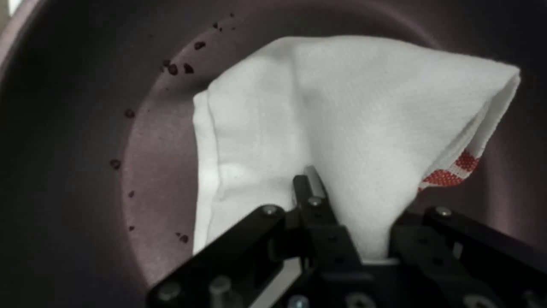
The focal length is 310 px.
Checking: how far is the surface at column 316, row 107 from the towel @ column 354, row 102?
1.9 centimeters
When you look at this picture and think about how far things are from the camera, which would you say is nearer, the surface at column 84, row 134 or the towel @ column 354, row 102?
The towel @ column 354, row 102
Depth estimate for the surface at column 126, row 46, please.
16.7 centimeters
